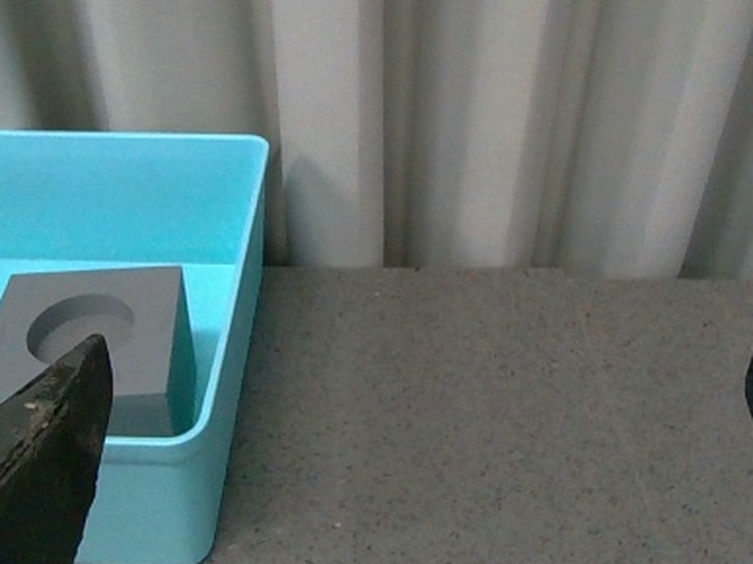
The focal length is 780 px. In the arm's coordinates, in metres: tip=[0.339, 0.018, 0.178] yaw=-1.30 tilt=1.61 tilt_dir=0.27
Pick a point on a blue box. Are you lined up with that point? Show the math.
Blue box: pixel (224, 351)
Going straight down, the gripper lands: below the picture
Offset right in the picture: about -0.068 m
Offset up in the picture: about 0.190 m
Picture right, in the arm's axes = (cos(yaw), sin(yaw)) = (cos(-1.30), sin(-1.30)) = (0.267, -0.964)
Picture up, in the arm's axes = (-sin(yaw), cos(yaw)) = (0.964, 0.267)
Move = offset right * picture right + offset up * picture up = -0.068 * (0.267, -0.964) + 0.190 * (0.964, 0.267) = (0.165, 0.116) m
Target = tip + move = (0.339, 0.018) + (0.165, 0.116) = (0.504, 0.134) m
Length of the move = sqrt(0.165^2 + 0.116^2) = 0.202 m
Lined up (within 0.02 m)? 0.202 >= 0.02, so no
